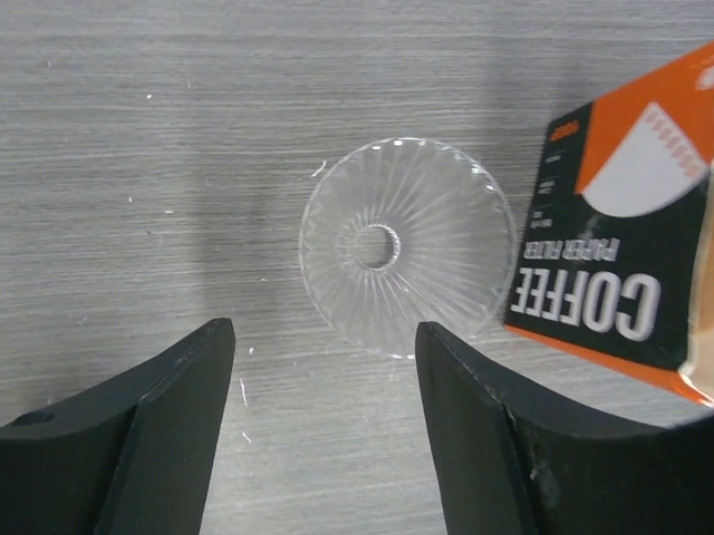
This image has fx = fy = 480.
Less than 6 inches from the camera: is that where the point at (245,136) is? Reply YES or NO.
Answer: NO
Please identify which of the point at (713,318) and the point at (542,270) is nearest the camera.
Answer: point at (713,318)
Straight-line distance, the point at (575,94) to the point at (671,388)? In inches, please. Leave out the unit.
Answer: 7.8
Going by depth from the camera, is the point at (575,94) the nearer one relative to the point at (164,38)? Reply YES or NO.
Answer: NO
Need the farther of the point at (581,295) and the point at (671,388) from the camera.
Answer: point at (581,295)
